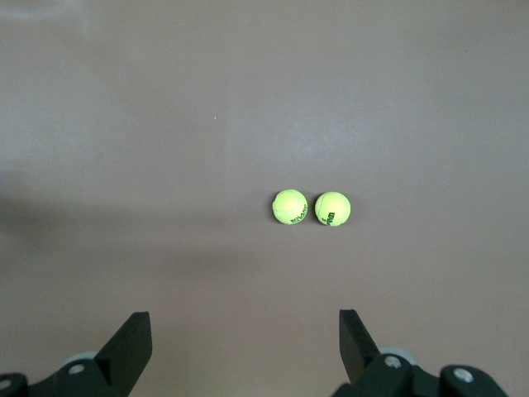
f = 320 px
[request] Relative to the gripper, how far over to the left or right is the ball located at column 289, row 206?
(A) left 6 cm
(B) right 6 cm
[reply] (B)
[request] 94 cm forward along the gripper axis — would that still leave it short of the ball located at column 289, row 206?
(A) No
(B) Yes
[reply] (A)
